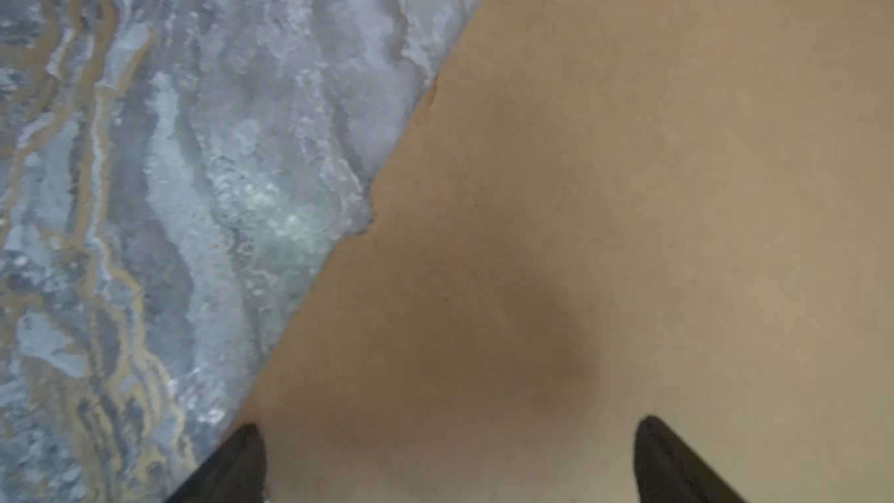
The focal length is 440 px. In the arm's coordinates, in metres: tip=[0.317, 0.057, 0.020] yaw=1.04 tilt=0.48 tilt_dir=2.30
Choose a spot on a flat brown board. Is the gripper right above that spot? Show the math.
Flat brown board: at (789, 128)
Where the gripper would land: (437, 417)
Gap right in the picture ~ 0.095 m
Gap up in the picture ~ 0.065 m
Picture right, in the arm's axes = (cos(yaw), sin(yaw)) = (cos(1.04), sin(1.04)) = (0.506, 0.862)
Picture up, in the arm's axes = (-sin(yaw), cos(yaw)) = (-0.862, 0.506)
Move = gap right * picture right + gap up * picture up = 0.095 * (0.506, 0.862) + 0.065 * (-0.862, 0.506) = (-0.008, 0.115) m
New position = tip + move = (0.317, 0.057) + (-0.008, 0.115) = (0.309, 0.172) m
Length of the move = sqrt((-0.008)**2 + 0.115**2) = 0.115 m
Lined up (within 0.02 m)? 0.115 >= 0.02, so no
